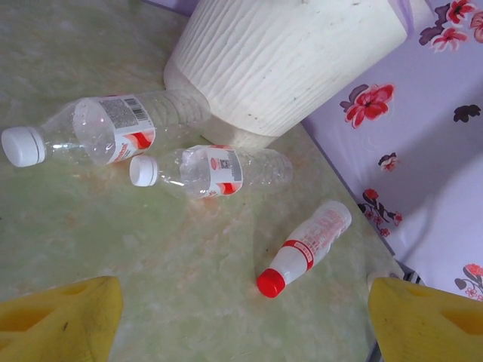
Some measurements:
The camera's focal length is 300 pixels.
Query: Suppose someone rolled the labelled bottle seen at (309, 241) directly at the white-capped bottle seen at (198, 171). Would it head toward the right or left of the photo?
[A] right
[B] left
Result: [B]
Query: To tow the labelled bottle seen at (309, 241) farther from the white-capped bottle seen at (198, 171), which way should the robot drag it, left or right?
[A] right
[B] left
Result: [A]
